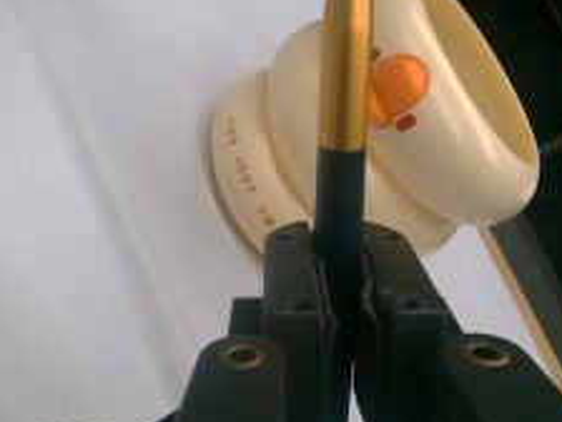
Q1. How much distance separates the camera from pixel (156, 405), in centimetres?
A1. 15.7cm

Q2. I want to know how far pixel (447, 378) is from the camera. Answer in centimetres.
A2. 6.6cm

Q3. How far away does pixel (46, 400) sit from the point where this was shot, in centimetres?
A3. 13.5cm

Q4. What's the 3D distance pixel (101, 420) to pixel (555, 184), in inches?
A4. 71.2in

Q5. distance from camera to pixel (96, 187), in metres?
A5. 0.177m

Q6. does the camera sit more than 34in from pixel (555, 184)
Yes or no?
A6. yes

